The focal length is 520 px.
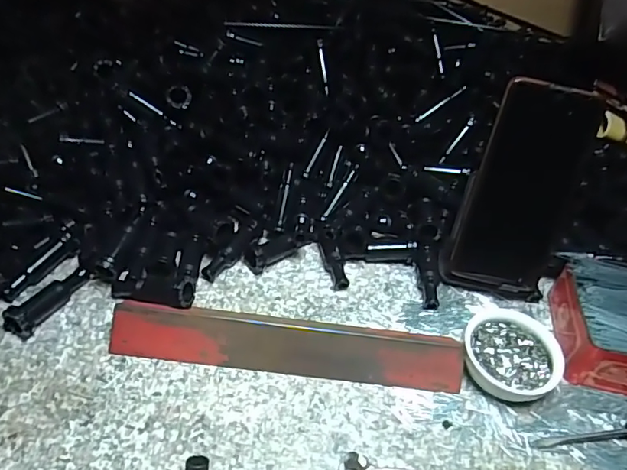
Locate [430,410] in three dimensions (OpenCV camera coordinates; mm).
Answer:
(85, 128, 378)

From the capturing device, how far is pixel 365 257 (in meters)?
0.474

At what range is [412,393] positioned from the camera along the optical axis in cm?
38.5

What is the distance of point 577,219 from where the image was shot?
49.9 cm

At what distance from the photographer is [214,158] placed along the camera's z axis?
483 millimetres

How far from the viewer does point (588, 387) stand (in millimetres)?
405

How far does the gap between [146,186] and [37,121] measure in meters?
0.122

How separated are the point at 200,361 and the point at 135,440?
68 millimetres

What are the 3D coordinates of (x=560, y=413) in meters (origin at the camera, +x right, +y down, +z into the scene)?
(0.184, 0.133, 0.386)

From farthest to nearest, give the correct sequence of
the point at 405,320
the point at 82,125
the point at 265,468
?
the point at 82,125 → the point at 405,320 → the point at 265,468

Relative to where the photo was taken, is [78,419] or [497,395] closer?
[78,419]

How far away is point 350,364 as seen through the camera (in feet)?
1.274

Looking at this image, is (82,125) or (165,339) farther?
(82,125)

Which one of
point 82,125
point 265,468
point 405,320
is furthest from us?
point 82,125

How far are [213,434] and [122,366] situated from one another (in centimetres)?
8.6

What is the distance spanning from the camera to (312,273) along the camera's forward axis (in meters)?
0.463

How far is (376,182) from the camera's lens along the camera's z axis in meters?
0.501

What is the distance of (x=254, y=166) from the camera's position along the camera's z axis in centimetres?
49.9

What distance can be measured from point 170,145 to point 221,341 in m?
0.186

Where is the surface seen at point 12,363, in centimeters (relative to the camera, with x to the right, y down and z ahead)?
(-21.4, 9.1, 37.2)

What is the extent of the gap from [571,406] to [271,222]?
28.5 cm

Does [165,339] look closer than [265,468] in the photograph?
No

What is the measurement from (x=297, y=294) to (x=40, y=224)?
0.742 feet
